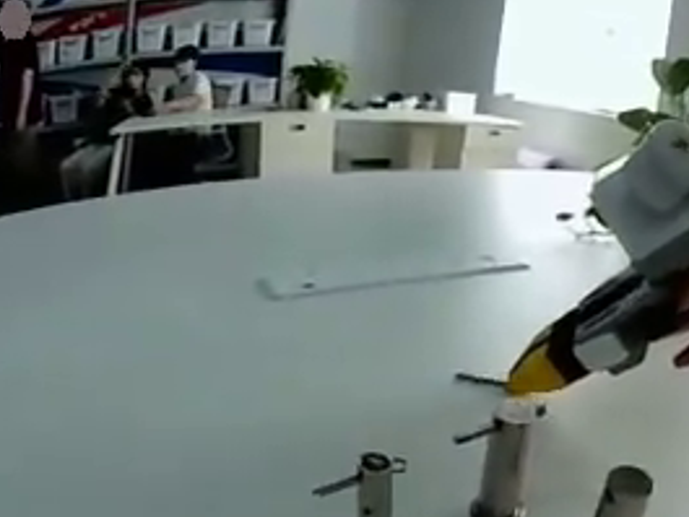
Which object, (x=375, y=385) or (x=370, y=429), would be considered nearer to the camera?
(x=370, y=429)

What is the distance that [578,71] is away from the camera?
3527 mm

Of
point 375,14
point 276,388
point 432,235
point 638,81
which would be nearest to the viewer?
point 276,388

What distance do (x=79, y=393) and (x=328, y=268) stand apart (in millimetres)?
302

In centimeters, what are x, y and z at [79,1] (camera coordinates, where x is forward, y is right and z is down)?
(464.7, -276.0, -263.1)

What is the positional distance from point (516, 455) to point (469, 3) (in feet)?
17.605

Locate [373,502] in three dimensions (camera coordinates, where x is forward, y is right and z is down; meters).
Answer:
(0.196, 0.009, 0.093)

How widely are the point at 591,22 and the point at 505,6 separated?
3.560 feet

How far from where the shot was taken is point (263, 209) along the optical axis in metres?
0.845

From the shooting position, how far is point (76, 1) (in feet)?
15.221

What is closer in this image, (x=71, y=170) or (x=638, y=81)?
(x=638, y=81)

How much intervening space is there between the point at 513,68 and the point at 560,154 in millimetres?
1021

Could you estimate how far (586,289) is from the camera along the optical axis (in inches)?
21.43

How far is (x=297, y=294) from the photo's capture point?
51.9 cm

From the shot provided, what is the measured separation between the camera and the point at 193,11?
5.011m

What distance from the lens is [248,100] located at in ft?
17.546

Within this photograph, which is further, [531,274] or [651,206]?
[531,274]

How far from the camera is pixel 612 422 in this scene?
0.318 meters

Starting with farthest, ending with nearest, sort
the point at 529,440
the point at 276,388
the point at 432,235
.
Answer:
1. the point at 432,235
2. the point at 276,388
3. the point at 529,440

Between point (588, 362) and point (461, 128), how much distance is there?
338.1 cm

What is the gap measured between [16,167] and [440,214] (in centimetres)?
389.0

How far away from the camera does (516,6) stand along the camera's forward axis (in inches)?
164.64

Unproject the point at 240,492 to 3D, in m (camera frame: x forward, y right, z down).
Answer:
(0.267, -0.059, 0.118)
